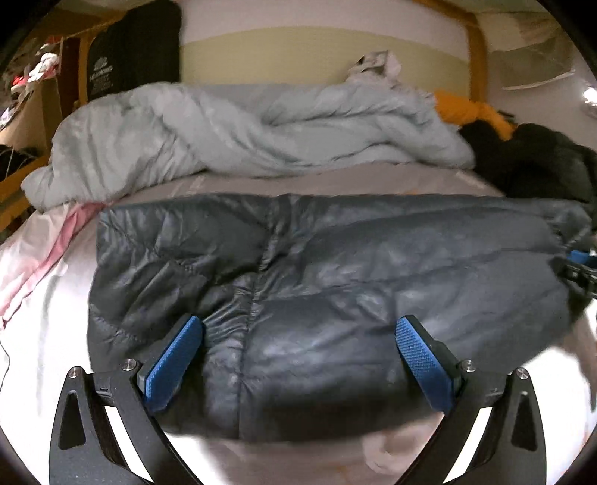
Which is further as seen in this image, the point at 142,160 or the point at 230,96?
the point at 230,96

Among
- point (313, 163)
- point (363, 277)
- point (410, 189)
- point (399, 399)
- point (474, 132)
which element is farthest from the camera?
point (474, 132)

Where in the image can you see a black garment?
(537, 160)

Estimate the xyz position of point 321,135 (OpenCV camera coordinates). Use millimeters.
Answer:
(64, -296, 542)

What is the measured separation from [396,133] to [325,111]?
223 millimetres

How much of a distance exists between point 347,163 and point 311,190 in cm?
17.6

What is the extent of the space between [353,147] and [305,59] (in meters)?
0.537

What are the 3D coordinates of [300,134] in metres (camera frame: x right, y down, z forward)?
(0.008, -0.288, 0.528)

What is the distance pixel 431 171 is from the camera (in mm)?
573

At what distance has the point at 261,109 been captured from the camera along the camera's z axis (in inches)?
21.52

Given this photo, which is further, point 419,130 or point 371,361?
point 419,130

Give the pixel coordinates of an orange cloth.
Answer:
(474,112)

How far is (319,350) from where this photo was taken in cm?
10.3

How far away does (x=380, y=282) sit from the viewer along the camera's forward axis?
126 mm

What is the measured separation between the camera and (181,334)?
88 millimetres

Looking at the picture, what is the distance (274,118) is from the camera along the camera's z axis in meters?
0.555

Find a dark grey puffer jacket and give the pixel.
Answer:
[317, 284]

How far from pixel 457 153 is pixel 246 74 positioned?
2.800 feet

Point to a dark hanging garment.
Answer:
(131, 56)

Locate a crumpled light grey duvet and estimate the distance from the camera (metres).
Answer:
(243, 138), 0.455 metres

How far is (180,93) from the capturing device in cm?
44.9

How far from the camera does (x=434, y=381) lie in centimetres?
6.4
